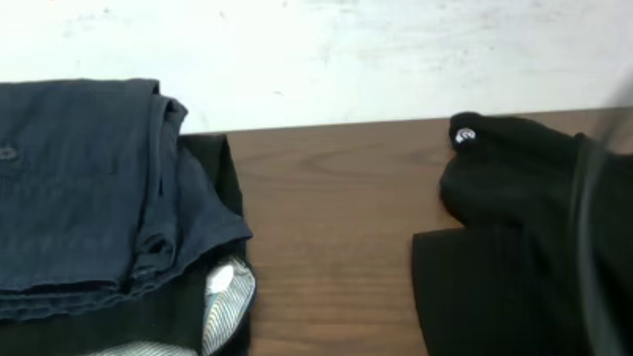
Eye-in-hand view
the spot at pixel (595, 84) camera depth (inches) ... 24.7
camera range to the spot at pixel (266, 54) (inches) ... 22.3
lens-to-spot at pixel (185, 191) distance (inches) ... 12.7
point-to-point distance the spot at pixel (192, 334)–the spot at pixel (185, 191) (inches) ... 4.2
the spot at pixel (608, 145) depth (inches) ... 21.5
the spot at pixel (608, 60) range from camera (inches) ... 24.2
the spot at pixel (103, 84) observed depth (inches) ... 15.2
